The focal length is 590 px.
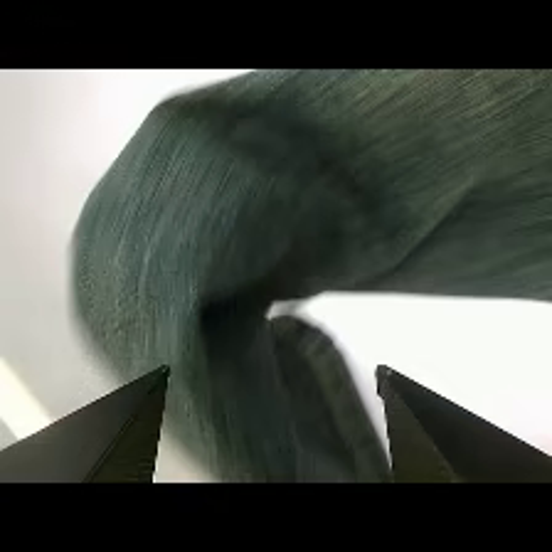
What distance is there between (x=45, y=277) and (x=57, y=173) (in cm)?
6.1

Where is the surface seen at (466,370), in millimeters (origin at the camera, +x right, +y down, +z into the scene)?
(96, 39, 271)

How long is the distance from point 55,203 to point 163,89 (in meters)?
0.092

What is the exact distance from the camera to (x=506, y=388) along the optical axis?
0.873ft

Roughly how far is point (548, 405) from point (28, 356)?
0.929 feet

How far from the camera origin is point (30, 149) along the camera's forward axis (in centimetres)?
33.6

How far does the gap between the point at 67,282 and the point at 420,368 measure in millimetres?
199

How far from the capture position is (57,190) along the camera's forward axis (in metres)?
0.335

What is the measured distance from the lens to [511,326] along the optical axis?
261 mm

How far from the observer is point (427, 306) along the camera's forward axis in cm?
27.2

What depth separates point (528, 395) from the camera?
0.864 feet

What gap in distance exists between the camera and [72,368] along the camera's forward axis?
0.347m

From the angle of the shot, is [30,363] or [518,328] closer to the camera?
[518,328]

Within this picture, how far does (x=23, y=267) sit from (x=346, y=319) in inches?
7.68

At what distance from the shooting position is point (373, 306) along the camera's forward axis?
280 millimetres

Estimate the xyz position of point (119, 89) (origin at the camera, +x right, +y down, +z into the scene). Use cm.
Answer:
(-7.3, -10.4, 31.2)

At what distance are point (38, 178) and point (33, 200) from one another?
0.53 inches

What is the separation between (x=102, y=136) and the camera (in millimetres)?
320

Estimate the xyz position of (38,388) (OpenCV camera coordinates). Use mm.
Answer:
(-132, 62, 358)
